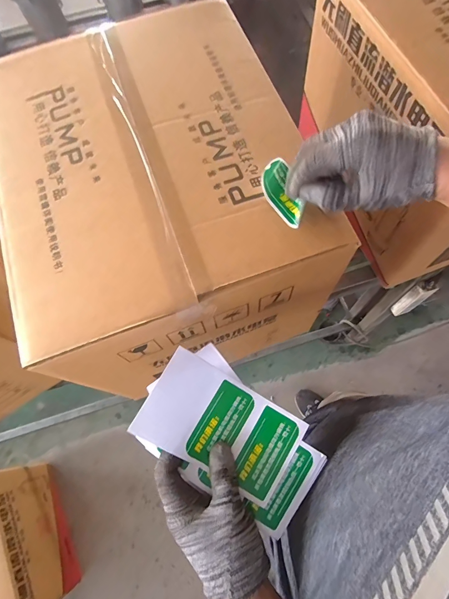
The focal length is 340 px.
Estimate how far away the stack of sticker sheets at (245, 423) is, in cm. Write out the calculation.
Opposite edges: (156, 381), (304, 500)
True size ≈ 19.4 cm
Size in the image = √((304 - 156)² + (500 - 381)²) = 190 px
Depth = focal length × true size / size in the image = 340 × 19.4 / 190 = 34.7 cm
